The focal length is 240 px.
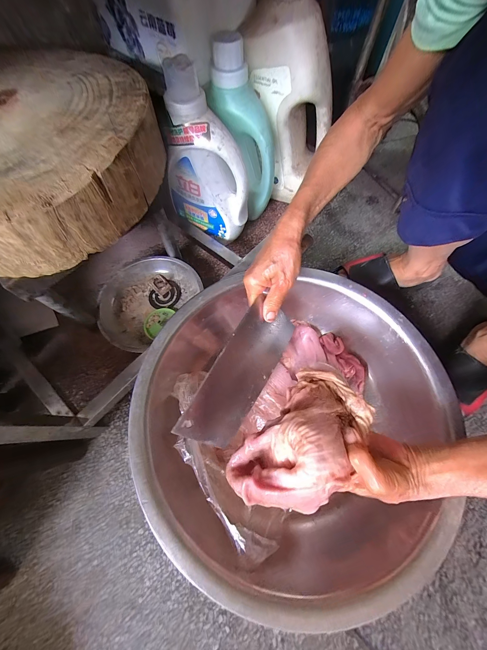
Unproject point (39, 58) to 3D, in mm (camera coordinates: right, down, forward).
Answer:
(-309, -404, 364)

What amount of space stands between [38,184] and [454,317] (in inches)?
28.97

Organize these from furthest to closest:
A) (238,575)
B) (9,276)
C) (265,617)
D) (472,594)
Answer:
(472,594) → (9,276) → (238,575) → (265,617)

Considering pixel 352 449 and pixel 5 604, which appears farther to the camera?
pixel 5 604

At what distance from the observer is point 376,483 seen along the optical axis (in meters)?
0.24

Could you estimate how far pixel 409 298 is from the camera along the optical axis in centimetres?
54.1

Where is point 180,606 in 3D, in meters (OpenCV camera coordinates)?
(-0.087, 0.393, 0.335)

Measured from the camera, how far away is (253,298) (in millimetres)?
329

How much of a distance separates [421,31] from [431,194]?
5.14 inches

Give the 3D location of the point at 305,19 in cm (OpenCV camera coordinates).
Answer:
(9.9, -48.3, 38.0)

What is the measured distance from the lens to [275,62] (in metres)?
0.41

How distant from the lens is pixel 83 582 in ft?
1.13

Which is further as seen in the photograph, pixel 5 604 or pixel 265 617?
pixel 5 604

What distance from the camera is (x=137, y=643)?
321 millimetres

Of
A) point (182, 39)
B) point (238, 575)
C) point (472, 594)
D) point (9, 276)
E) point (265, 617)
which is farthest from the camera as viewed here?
point (182, 39)

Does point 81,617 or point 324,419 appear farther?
point 81,617

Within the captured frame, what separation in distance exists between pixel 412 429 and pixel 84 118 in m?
0.62

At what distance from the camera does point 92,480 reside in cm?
39.3

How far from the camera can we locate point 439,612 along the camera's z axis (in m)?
0.33

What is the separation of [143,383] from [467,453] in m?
0.39

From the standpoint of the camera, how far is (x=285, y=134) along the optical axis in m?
0.50

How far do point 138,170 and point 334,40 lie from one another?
0.60 meters

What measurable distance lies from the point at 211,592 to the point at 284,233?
0.40 metres
